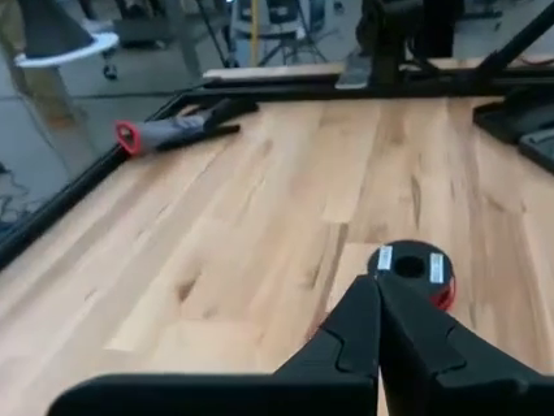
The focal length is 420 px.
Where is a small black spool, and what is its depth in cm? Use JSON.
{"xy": [410, 258], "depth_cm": 36.0}
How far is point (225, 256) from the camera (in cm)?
44.3
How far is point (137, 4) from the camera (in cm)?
363.9
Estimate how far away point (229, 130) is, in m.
0.67
